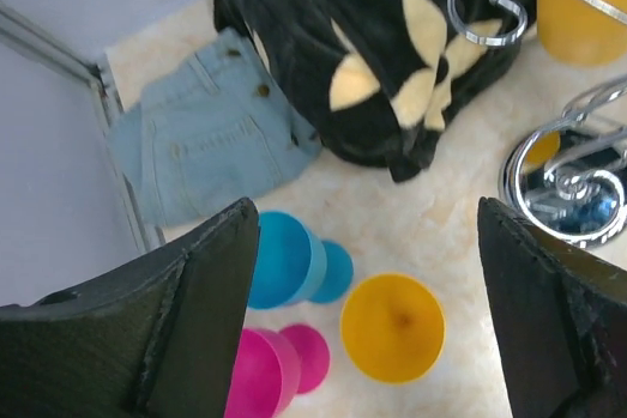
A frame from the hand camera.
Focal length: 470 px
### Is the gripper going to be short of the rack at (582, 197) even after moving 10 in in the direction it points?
no

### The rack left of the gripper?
no

